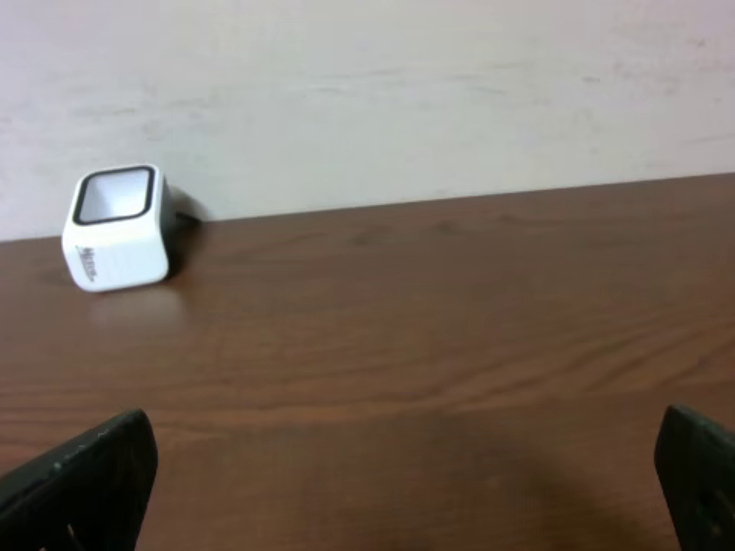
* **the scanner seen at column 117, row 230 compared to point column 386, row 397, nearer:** point column 386, row 397
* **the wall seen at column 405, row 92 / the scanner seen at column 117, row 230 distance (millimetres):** 317
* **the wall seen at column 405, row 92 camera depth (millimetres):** 532
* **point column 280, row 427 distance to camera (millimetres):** 320
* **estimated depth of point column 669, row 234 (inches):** 18.3
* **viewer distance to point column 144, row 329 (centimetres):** 43.2
